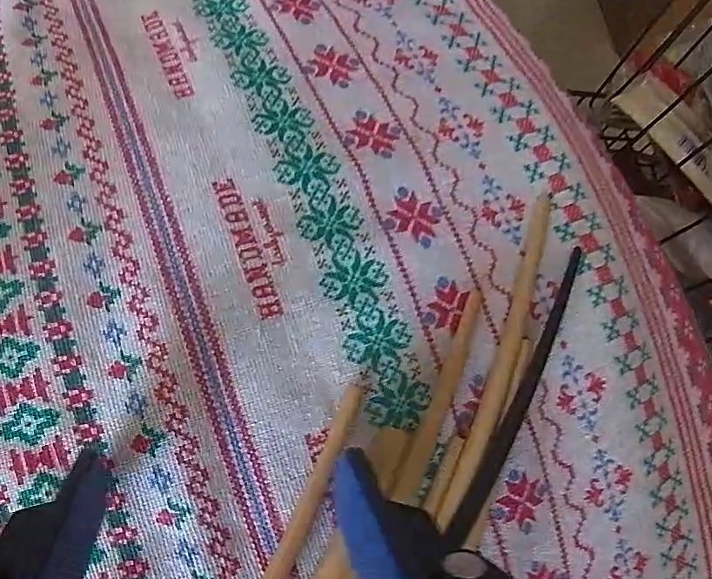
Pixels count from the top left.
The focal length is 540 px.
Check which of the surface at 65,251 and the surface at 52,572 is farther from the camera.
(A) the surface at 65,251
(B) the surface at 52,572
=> (A) the surface at 65,251
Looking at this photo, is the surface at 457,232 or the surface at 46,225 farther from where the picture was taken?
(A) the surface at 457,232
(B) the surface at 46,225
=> (A) the surface at 457,232
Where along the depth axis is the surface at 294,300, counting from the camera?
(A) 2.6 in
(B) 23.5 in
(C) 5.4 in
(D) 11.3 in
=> (C) 5.4 in
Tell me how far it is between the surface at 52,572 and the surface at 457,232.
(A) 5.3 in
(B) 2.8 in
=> (A) 5.3 in
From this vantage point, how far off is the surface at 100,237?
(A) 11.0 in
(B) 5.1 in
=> (B) 5.1 in
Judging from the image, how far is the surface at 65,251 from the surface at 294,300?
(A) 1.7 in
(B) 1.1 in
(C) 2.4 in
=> (C) 2.4 in
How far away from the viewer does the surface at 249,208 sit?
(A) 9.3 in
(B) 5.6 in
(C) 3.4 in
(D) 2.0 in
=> (B) 5.6 in
